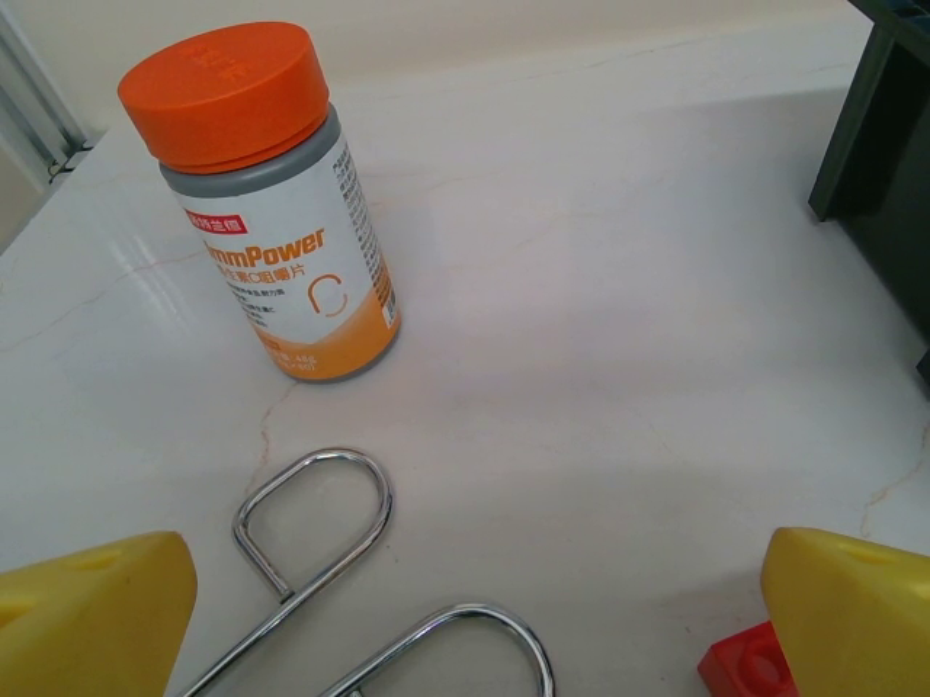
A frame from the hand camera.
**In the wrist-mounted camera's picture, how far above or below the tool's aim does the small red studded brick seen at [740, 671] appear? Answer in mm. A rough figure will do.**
Down: 40 mm

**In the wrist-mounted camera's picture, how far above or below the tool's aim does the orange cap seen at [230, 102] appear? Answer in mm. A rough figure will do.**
Up: 66 mm

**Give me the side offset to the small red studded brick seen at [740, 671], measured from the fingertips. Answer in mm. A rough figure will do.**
Right: 55 mm

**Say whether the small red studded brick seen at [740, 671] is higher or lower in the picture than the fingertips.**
Lower

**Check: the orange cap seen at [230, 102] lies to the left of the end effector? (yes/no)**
Yes

